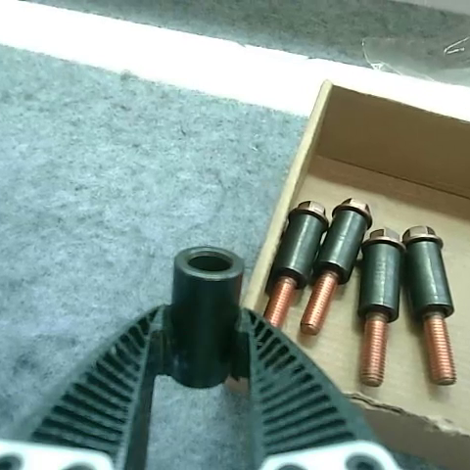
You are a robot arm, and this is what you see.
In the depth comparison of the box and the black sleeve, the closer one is the black sleeve.
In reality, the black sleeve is 18 millimetres wide.
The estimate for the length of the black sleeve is 39 millimetres.
